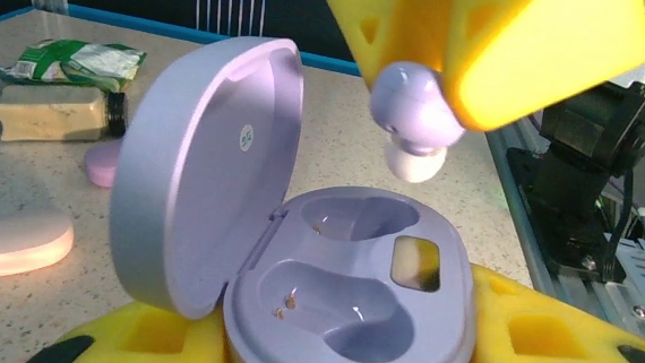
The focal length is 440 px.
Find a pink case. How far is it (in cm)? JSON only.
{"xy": [27, 242], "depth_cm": 28.7}
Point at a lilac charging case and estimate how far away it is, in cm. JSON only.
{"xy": [358, 304], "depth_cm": 7.1}
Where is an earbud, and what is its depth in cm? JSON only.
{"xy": [414, 118], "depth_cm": 7.4}
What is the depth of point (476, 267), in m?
0.083
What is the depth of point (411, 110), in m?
0.074
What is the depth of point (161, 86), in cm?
5.5
